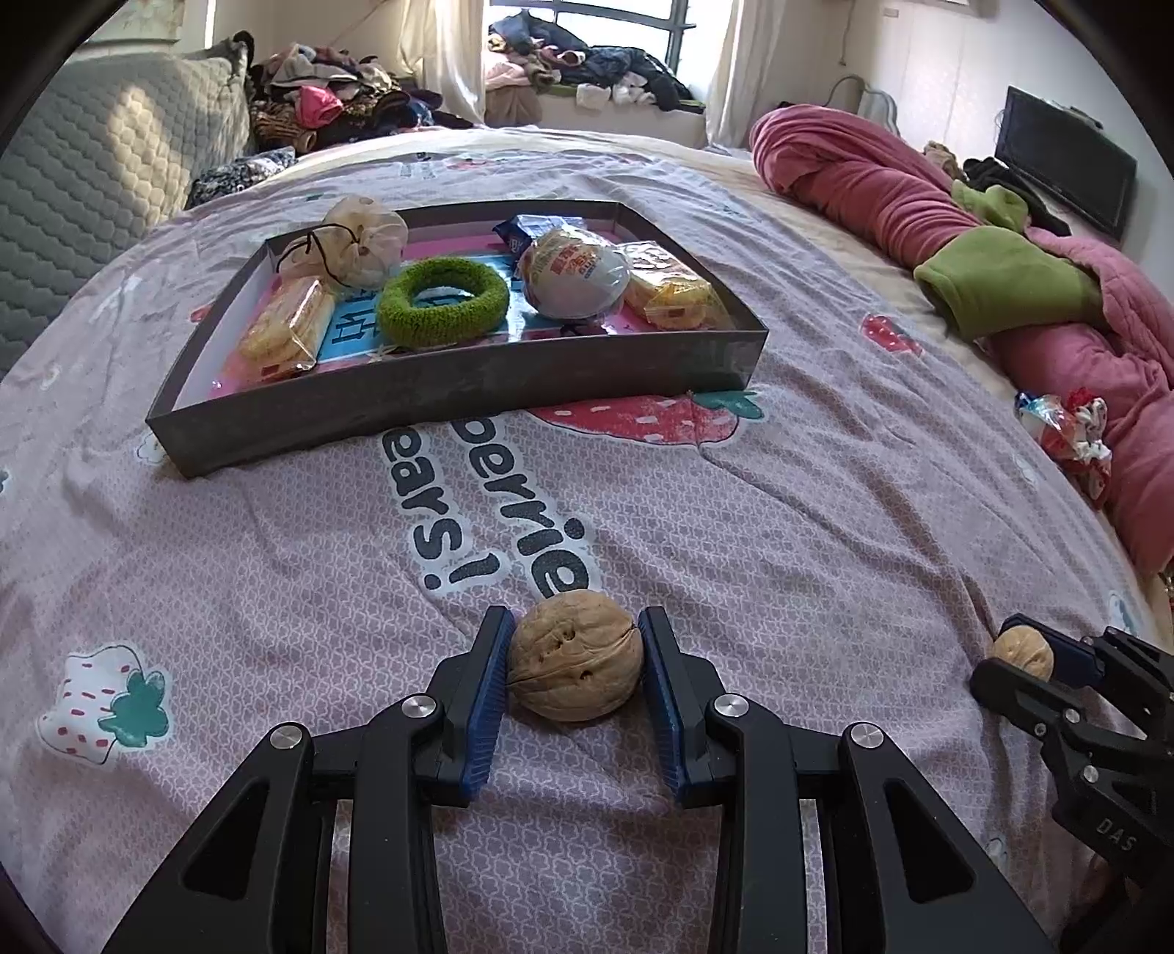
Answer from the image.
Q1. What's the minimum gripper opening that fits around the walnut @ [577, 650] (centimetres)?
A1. 3.2 cm.

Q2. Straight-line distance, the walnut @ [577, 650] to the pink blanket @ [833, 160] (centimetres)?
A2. 93.0 cm.

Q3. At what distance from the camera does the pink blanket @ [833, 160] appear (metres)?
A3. 0.553 m.

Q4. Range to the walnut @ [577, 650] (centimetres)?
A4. 9.9 cm.

